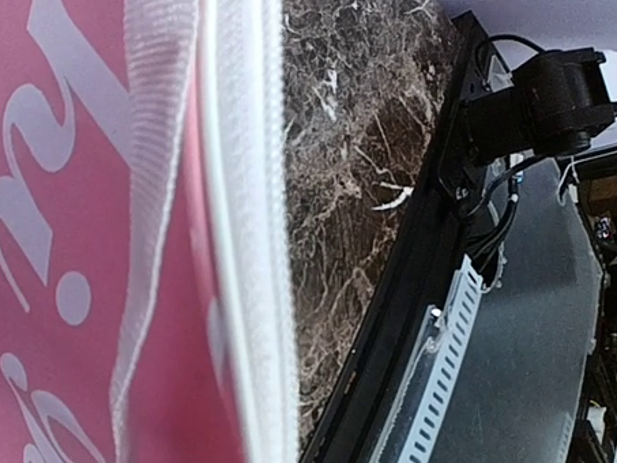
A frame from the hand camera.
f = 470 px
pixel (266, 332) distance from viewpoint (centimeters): 5.9
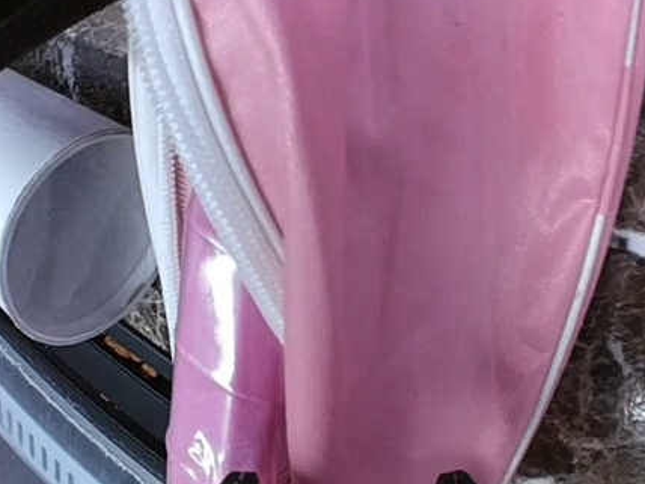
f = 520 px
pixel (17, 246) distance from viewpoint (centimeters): 11.1
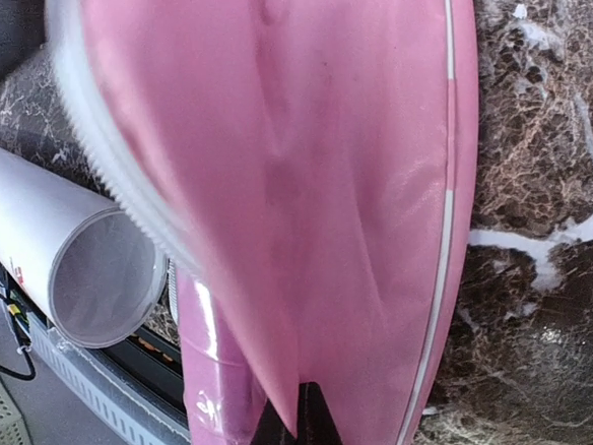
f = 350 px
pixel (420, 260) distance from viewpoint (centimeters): 10.2
